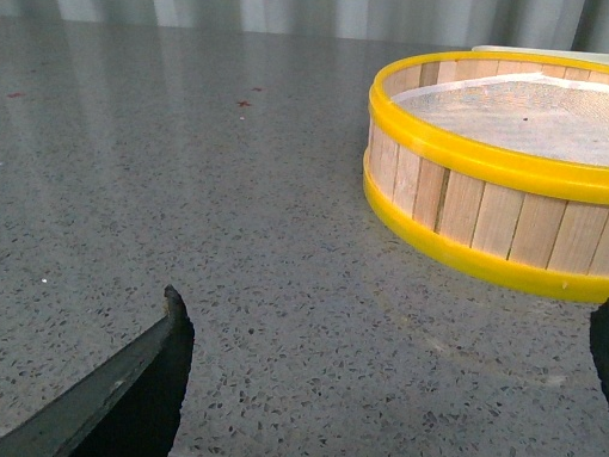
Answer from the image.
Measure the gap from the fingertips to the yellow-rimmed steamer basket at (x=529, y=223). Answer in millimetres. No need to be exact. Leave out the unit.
135
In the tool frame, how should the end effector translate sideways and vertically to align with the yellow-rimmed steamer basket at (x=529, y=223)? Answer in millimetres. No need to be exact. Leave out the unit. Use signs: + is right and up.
74, -37
